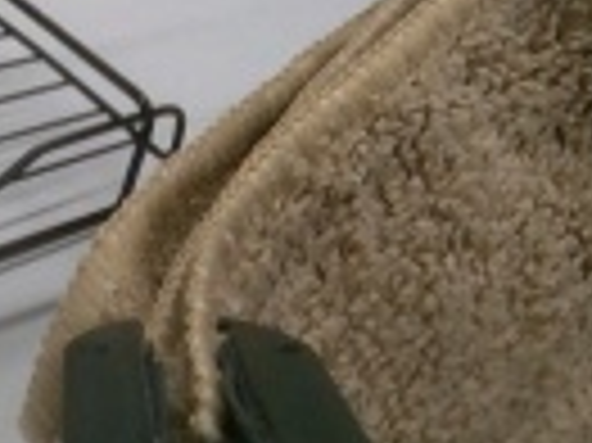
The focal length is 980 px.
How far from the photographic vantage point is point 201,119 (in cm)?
41.1

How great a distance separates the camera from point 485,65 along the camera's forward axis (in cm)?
14.0

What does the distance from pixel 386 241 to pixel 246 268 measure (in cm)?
2.7

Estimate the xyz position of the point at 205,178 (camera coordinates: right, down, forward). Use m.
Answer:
(-0.010, -0.005, 0.107)

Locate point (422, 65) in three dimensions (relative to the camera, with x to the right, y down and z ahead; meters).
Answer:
(0.015, -0.019, 0.132)

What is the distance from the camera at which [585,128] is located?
0.516ft

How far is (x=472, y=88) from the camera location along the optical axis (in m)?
0.138

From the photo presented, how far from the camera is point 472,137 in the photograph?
0.137 metres

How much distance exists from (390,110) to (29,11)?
0.969 feet

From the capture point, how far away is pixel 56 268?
12.21 inches

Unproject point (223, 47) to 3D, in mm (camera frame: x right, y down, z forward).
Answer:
(-35, -79, 467)

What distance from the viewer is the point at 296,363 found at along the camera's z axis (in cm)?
9.3

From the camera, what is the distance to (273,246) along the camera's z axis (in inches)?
4.21

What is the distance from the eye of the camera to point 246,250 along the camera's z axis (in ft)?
0.340
